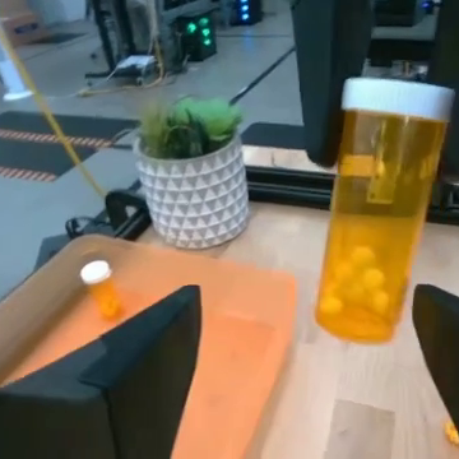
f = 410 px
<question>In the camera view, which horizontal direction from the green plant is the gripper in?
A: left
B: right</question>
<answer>B</answer>
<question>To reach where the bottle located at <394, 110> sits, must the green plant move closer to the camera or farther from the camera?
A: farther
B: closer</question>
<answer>B</answer>
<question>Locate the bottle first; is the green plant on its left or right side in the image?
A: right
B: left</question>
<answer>B</answer>
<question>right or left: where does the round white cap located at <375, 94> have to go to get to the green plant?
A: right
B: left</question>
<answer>B</answer>
